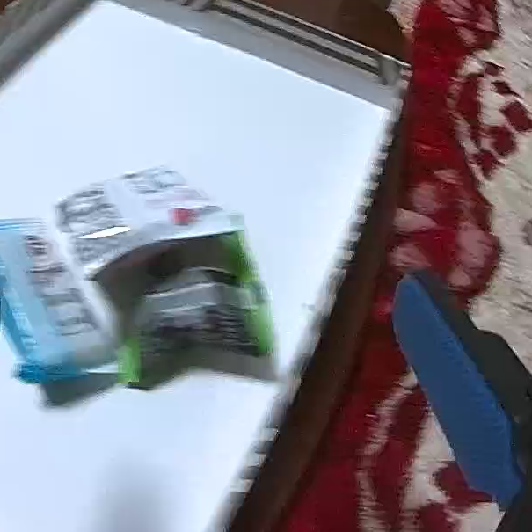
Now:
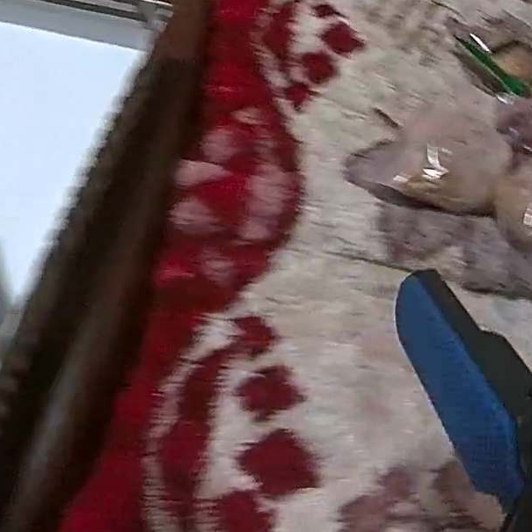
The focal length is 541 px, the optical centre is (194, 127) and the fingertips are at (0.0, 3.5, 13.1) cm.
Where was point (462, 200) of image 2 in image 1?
out of view
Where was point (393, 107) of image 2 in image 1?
out of view
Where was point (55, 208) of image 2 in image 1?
[338, 240]
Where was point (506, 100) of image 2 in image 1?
out of view
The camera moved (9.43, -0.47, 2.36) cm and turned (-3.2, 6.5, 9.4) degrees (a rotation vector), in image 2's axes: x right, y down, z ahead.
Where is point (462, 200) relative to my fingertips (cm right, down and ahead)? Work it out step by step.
In image 1: out of view, so can't triangulate
Estimated depth ~ 24.6 cm
Right of the camera ~ 13.4 cm
Down from the camera ~ 3.7 cm
From the fingertips = (right, down, depth) - fingertips = (13.4, 3.7, 24.6) - (0.0, 3.5, 13.1) = (13.4, 0.2, 11.5) cm
Between the fingers? no
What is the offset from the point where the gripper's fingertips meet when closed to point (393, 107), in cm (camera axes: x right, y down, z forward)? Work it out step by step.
In image 1: out of view, so can't triangulate
Estimated depth ~ 31.5 cm
Right of the camera ~ 12.2 cm
Down from the camera ~ -1.2 cm
From the fingertips = (right, down, depth) - fingertips = (12.2, -1.2, 31.5) - (0.0, 3.5, 13.1) = (12.2, -4.7, 18.4) cm
Between the fingers? no
